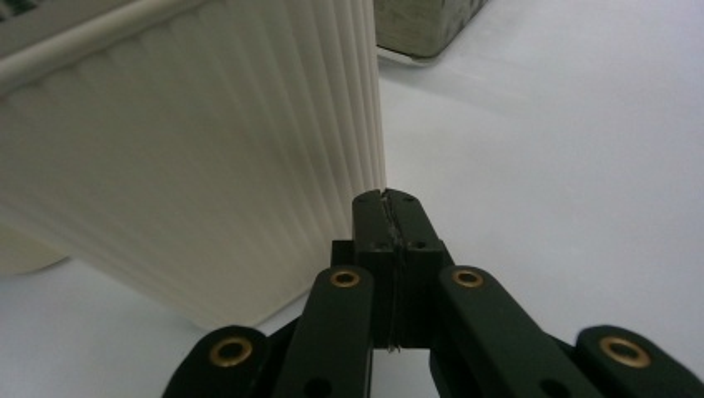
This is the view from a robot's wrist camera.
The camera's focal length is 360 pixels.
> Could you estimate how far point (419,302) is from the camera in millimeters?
77 mm
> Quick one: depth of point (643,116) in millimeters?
170 mm
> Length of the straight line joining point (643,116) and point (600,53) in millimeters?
49 mm
